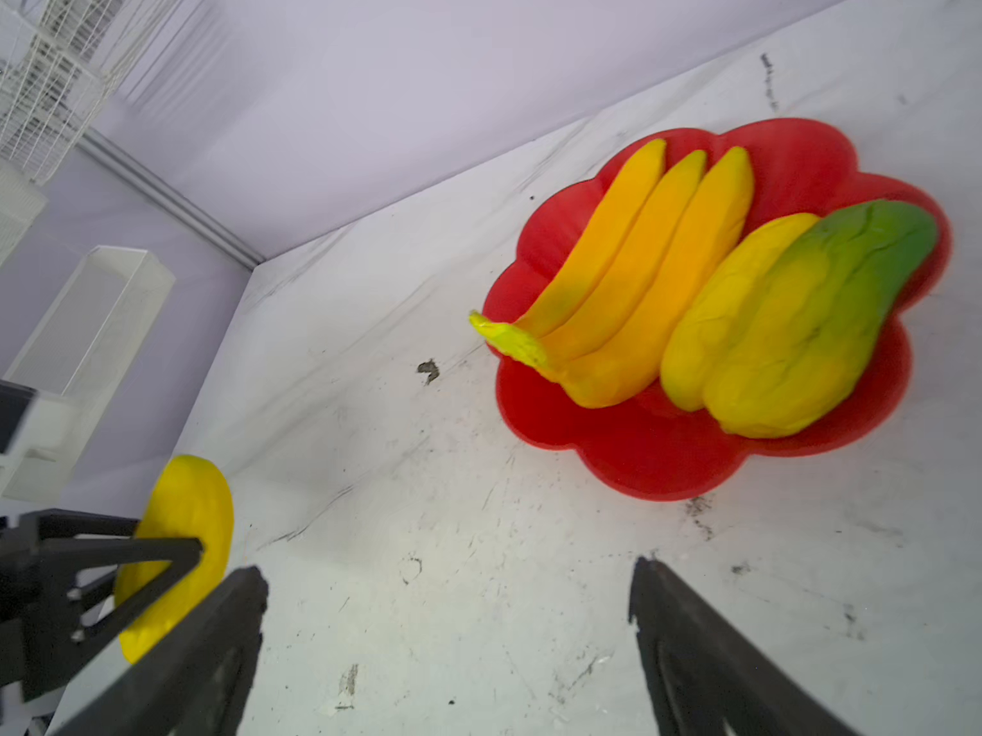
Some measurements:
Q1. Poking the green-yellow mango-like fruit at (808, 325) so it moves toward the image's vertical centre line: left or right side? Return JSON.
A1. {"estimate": "right"}

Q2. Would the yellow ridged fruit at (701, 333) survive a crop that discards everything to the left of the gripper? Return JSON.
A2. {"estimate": "yes"}

